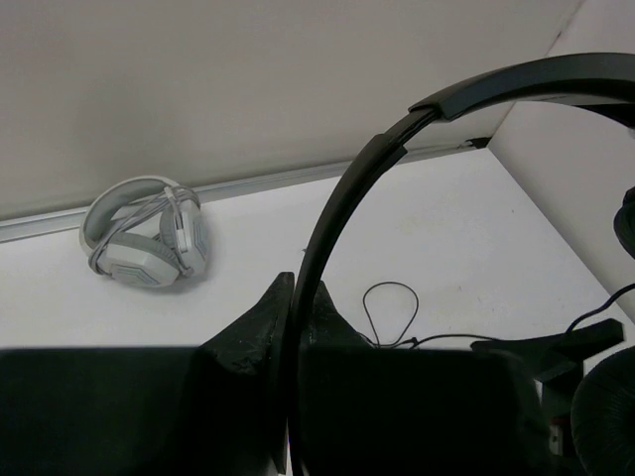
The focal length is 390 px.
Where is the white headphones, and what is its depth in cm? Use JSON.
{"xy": [137, 260], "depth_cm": 51.1}
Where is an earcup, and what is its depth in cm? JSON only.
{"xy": [602, 409], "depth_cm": 14.6}
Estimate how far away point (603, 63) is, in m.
0.080
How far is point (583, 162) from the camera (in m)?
0.751
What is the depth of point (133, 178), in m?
0.622
